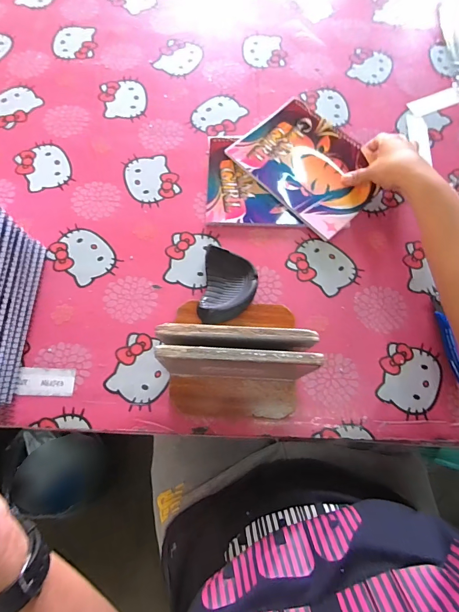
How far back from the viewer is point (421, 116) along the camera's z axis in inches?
21.53

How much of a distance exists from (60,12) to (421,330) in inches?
30.99

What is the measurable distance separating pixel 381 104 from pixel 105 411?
2.000 feet

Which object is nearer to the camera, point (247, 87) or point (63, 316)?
point (63, 316)

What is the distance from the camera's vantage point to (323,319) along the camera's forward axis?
1.446ft

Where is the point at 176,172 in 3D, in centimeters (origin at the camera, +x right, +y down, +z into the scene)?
(-7.7, -19.4, 50.5)

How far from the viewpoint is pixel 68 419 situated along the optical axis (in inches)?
15.63

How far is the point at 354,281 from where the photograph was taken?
1.493 ft

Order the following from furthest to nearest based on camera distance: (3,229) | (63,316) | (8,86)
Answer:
(8,86) → (63,316) → (3,229)

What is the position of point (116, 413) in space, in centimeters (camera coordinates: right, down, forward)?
(-13.1, 12.4, 39.9)

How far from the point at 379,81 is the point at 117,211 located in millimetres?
476

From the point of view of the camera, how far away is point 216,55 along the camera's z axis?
0.583m

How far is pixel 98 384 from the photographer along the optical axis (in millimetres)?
408

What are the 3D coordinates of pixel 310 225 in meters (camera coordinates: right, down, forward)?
(0.110, -0.111, 0.474)

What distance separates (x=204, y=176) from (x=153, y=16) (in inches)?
13.93

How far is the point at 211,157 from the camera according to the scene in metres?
0.510

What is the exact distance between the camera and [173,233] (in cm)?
47.3

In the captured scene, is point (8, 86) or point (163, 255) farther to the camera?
point (8, 86)

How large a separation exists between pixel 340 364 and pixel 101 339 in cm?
29.4

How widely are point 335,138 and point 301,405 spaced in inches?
14.99

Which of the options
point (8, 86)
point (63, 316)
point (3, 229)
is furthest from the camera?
point (8, 86)

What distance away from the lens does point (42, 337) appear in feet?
1.391

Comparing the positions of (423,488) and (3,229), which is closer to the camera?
(3,229)
